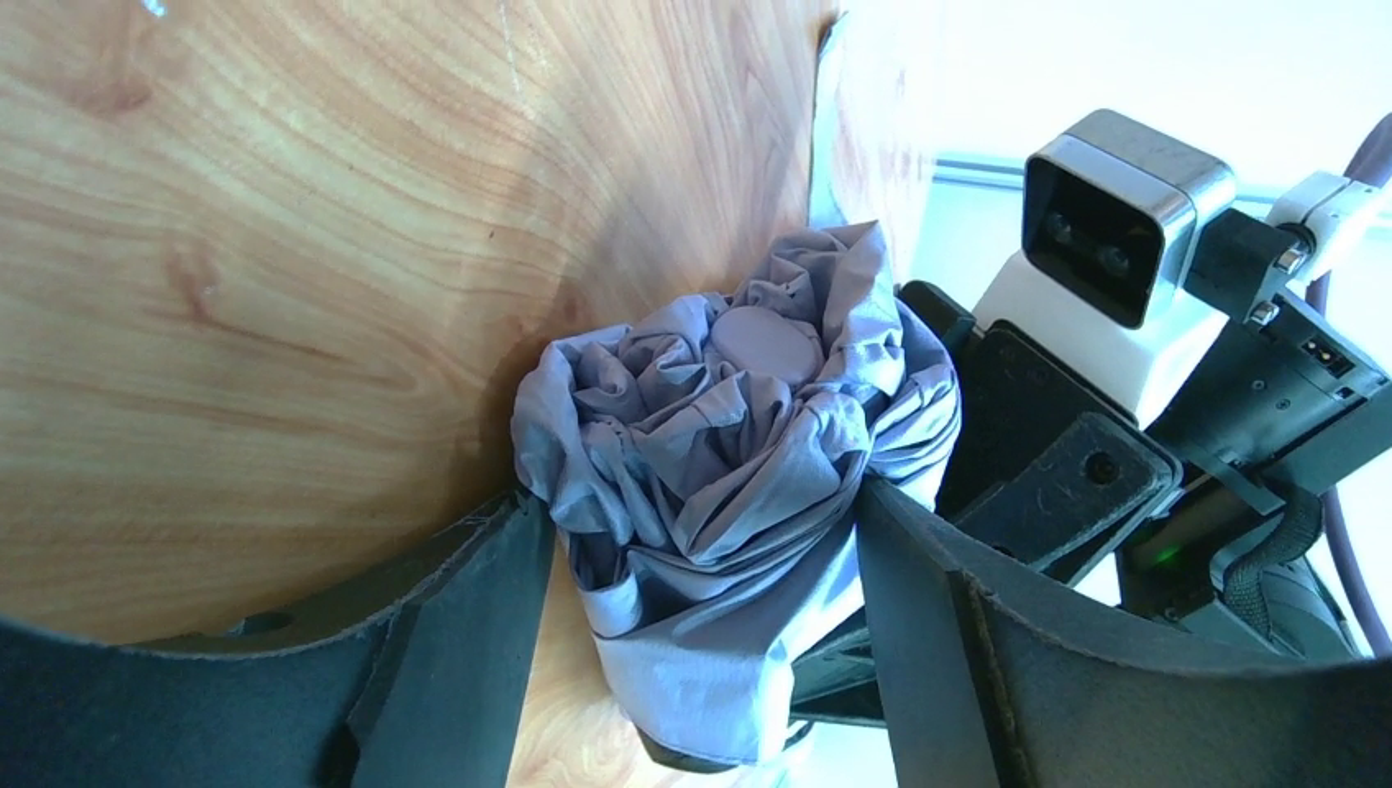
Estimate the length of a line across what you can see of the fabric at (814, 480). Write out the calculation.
True size ≈ 8.4 cm
Endpoints: (580, 588), (959, 414)
Size in pixels = √((959 − 580)² + (588 − 414)²) = 417 px
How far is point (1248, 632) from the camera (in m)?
0.228
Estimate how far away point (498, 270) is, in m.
0.123
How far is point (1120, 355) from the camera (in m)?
0.182
